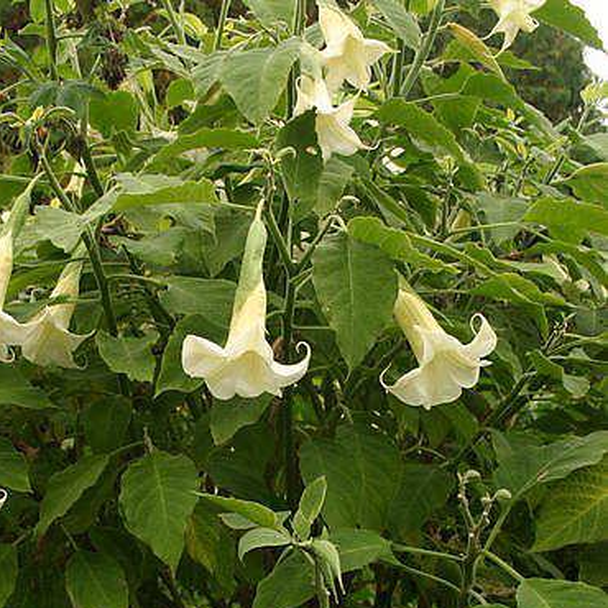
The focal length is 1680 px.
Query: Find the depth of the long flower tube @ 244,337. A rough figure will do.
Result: About 2.0 meters.
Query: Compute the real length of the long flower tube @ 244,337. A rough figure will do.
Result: About 0.2 meters.
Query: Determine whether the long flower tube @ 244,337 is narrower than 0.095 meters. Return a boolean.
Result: False
